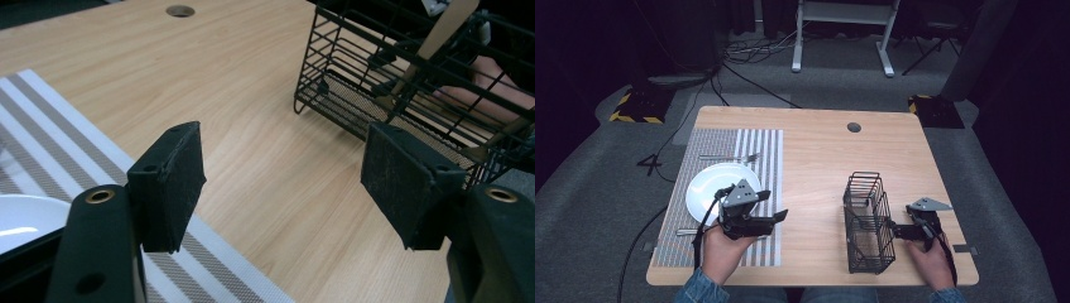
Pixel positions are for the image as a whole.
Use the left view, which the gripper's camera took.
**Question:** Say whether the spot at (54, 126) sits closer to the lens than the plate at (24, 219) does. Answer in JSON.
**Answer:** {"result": false}

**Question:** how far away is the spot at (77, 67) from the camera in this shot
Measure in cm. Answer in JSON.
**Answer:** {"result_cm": 34.7}

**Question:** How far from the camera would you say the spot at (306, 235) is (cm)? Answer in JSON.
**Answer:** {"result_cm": 24.1}

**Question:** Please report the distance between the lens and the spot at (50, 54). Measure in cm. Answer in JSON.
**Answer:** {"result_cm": 35.6}

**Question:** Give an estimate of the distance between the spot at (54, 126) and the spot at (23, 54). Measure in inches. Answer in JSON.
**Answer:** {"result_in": 6.0}

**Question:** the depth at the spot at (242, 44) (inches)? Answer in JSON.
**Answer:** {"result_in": 17.1}

